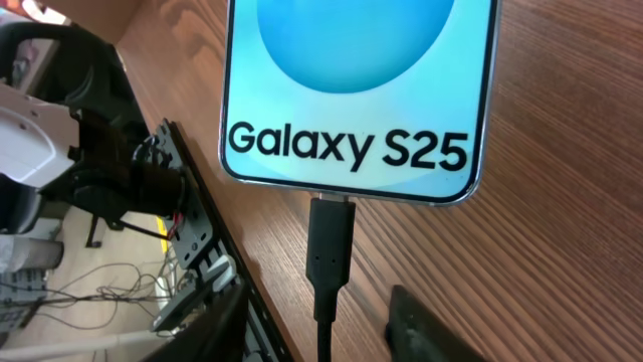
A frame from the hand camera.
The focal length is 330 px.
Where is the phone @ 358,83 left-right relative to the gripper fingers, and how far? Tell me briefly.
1.0 centimetres right, roughly.
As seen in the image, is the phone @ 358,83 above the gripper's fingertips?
Yes.
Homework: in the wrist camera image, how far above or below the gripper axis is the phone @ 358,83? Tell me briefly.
Estimate: 5.9 centimetres up.
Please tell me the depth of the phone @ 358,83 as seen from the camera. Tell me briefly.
I'd say 8.0 centimetres.
